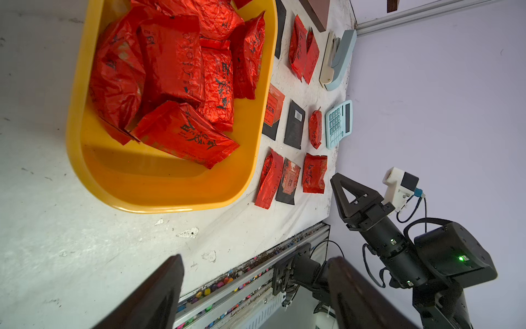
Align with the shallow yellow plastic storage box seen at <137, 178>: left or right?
left

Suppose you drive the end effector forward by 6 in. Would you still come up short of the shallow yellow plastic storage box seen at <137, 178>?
No.

